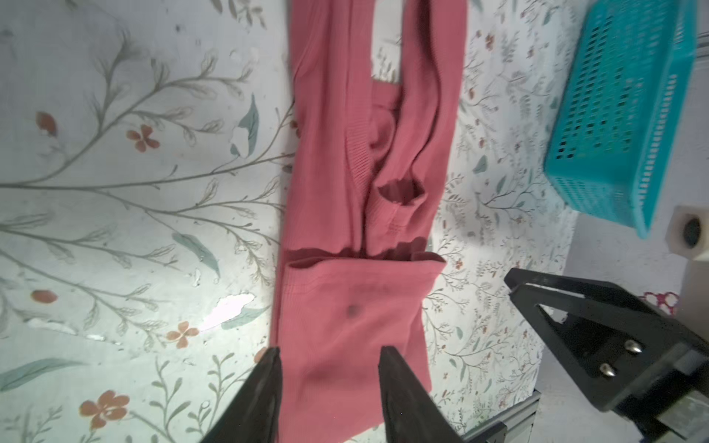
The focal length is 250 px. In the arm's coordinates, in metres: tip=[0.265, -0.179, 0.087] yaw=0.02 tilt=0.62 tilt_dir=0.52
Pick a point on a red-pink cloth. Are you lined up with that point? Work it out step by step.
Red-pink cloth: pixel (358, 272)
Where the gripper would land if lowered vertically: (261, 279)
Gap right in the image ≈ 0.060 m
Gap up in the image ≈ 0.000 m
Image right, in the arm's axes = (cos(yaw), sin(yaw)) = (cos(0.02), sin(0.02)) = (1.000, 0.020)
Image up, in the arm's axes = (-sin(yaw), cos(yaw)) = (-0.020, 1.000)
Move = gap right × image right + gap up × image up = 0.060 × (1.000, 0.020) + 0.000 × (-0.020, 1.000) = (0.060, 0.001) m
Goal = tip + move = (0.265, -0.179) + (0.060, 0.001) = (0.325, -0.178) m
Distance to move = √(0.060² + 0.001²) = 0.060 m
Lined up (within 0.02 m)? 0.060 ≥ 0.02, so no
